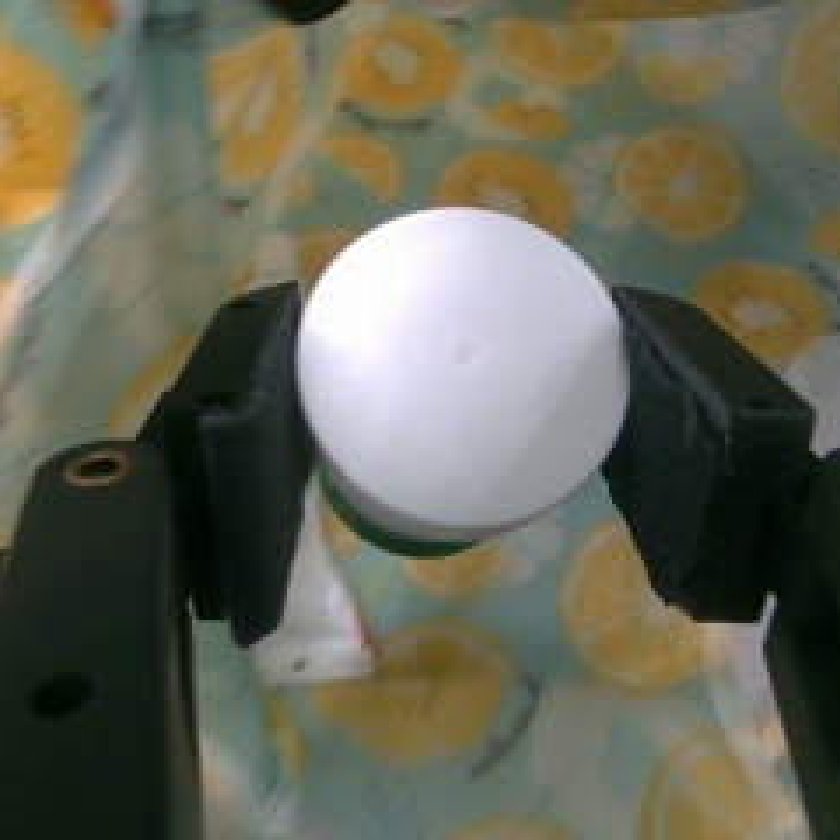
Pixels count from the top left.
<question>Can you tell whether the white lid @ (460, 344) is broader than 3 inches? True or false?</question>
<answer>false</answer>
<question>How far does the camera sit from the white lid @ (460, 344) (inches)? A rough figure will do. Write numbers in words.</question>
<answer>three inches</answer>
